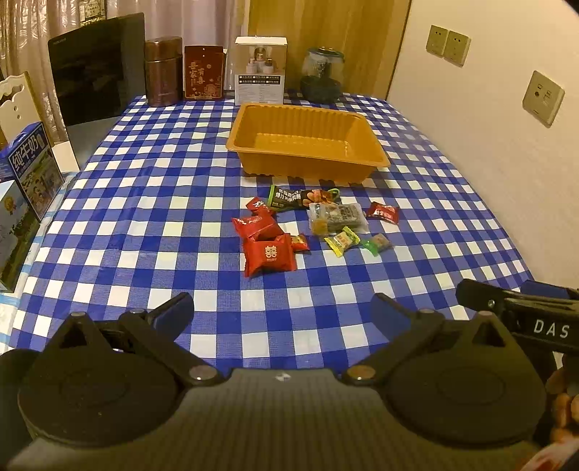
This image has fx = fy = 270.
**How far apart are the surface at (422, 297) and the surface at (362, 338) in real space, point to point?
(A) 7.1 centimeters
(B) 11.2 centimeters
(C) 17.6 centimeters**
(B) 11.2 centimeters

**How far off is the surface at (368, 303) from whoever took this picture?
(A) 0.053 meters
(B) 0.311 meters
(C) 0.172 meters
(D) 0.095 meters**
(B) 0.311 meters

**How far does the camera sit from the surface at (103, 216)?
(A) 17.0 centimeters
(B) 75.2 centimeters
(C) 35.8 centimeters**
(C) 35.8 centimeters

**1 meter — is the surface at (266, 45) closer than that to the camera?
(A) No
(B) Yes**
(B) Yes

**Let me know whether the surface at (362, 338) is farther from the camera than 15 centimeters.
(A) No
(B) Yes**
(B) Yes

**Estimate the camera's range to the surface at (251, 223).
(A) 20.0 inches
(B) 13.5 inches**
(B) 13.5 inches

